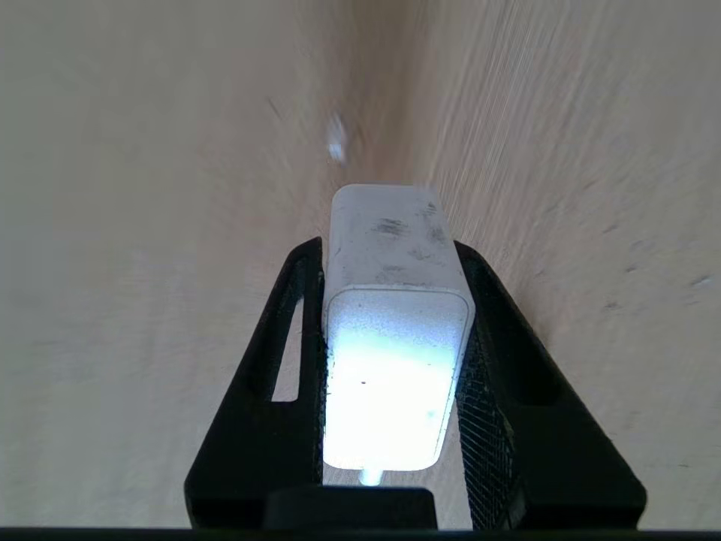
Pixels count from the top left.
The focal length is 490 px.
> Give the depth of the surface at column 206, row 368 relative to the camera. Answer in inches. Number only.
6.9
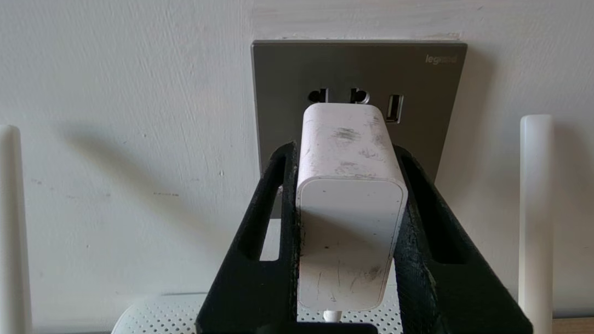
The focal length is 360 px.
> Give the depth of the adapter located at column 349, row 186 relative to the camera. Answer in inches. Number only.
3.6
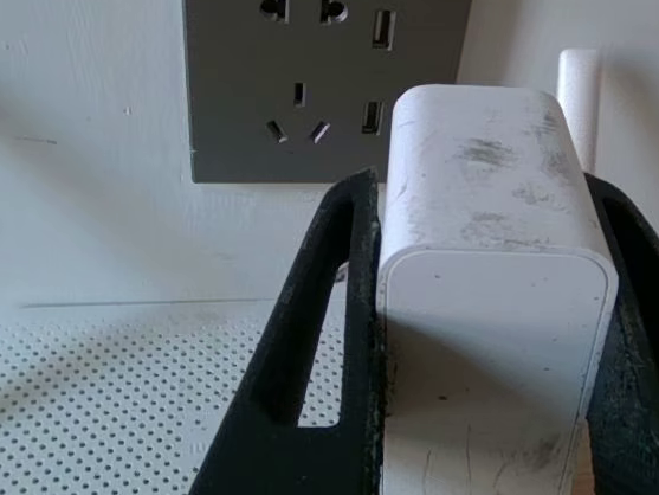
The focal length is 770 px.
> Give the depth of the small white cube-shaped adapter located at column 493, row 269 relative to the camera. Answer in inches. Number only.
3.6
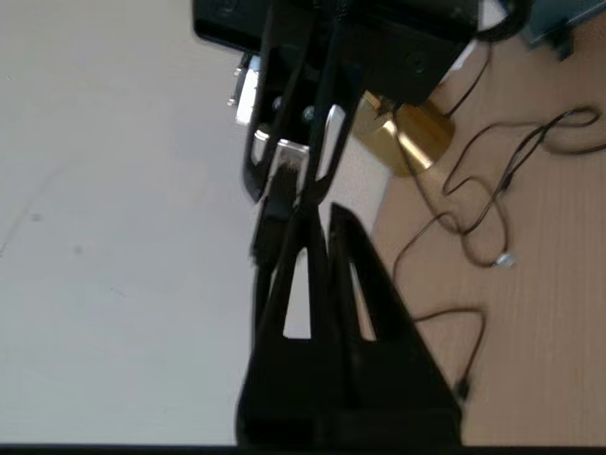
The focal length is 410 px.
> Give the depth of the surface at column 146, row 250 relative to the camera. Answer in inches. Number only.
17.0
